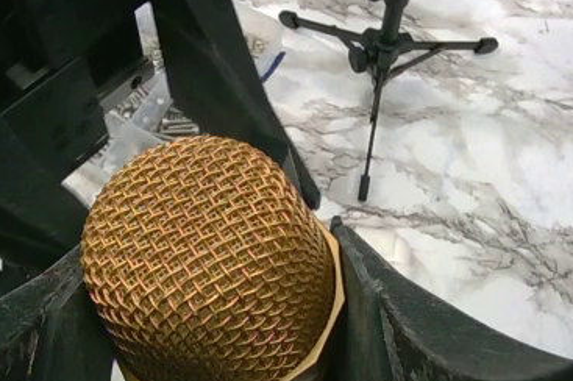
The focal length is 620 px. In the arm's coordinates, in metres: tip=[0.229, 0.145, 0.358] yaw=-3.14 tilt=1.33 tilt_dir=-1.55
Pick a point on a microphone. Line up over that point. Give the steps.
Microphone: at (211, 270)
Where the gripper would land: (227, 239)
Gap right in the image ~ 0.002 m
Gap up in the image ~ -0.020 m
Image right, in the arm's axes = (cos(yaw), sin(yaw)) = (cos(-3.14), sin(-3.14)) = (-1.000, -0.002)
Image up, in the arm's axes = (-sin(yaw), cos(yaw)) = (0.002, -1.000)
Move = gap right * image right + gap up * image up = 0.002 * (-1.000, -0.002) + (-0.020) * (0.002, -1.000) = (-0.002, 0.020) m
Target = tip + move = (0.229, 0.145) + (-0.002, 0.020) = (0.227, 0.165) m
Distance to move = sqrt((-0.002)**2 + 0.020**2) = 0.02010 m
Lined up before moving (within 0.02 m)? 0.02010 >= 0.02, so no
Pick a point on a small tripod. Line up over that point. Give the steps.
Small tripod: at (375, 52)
Where the gripper would land: (227, 239)
Gap right in the image ~ 0.089 m
Gap up in the image ~ 0.247 m
Image right, in the arm's axes = (cos(yaw), sin(yaw)) = (cos(-3.14), sin(-3.14)) = (-1.000, -0.002)
Image up, in the arm's axes = (-sin(yaw), cos(yaw)) = (0.002, -1.000)
Move = gap right * image right + gap up * image up = 0.089 * (-1.000, -0.002) + 0.247 * (0.002, -1.000) = (-0.089, -0.247) m
Target = tip + move = (0.229, 0.145) + (-0.089, -0.247) = (0.140, -0.102) m
Distance to move = sqrt((-0.089)**2 + (-0.247)**2) = 0.263 m
Lined up before moving (within 0.02 m)? 0.263 >= 0.02, so no
